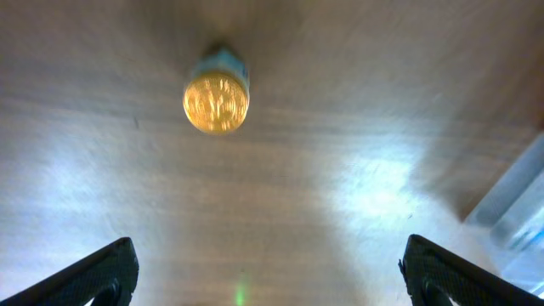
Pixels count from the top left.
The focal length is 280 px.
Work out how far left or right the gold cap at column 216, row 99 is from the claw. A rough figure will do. Left 3 centimetres
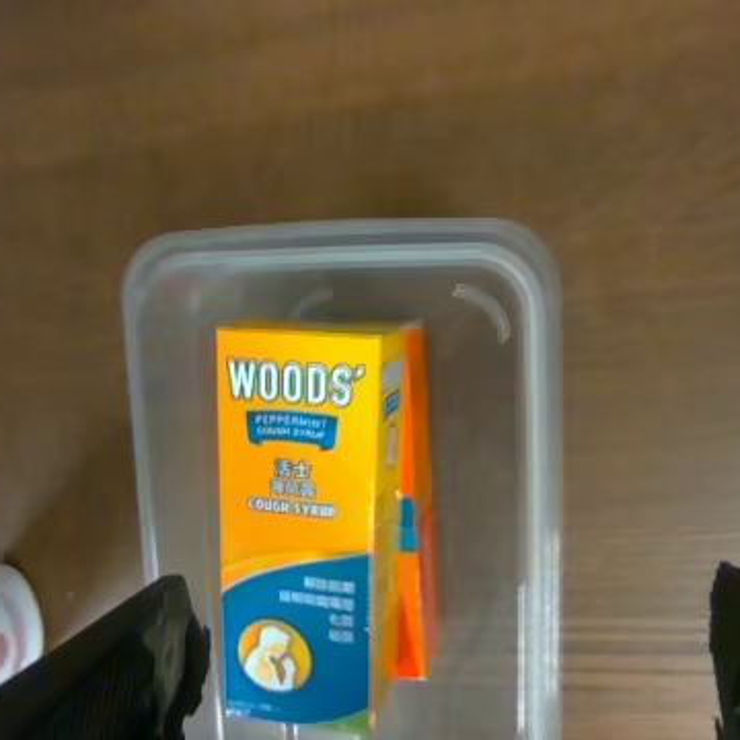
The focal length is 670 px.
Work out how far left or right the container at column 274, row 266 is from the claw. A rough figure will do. Left 5 centimetres
